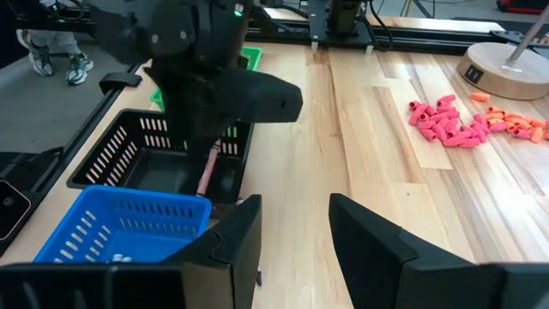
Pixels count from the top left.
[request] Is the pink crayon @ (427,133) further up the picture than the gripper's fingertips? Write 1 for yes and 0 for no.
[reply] 1.
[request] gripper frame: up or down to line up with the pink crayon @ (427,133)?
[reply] For pointing at the pink crayon @ (427,133), the required vertical shift in the gripper's frame is down.
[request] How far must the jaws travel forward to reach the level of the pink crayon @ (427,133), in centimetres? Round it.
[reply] Estimated 27 cm.
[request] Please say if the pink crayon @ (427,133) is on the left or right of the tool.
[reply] Right, as far as I can tell.
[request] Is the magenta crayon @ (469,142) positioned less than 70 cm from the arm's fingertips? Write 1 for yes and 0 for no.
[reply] 1
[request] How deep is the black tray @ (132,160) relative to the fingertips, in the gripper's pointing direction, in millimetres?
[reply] The black tray @ (132,160) is 207 mm ahead.
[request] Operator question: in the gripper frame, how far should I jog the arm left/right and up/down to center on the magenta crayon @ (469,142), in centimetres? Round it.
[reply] The gripper should go 25 cm to the right and 6 cm down.
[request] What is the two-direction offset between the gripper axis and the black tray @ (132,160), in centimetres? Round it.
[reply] The in-plane displacement from the gripper axis to the black tray @ (132,160) amounts to 18 cm to the left and 6 cm down.
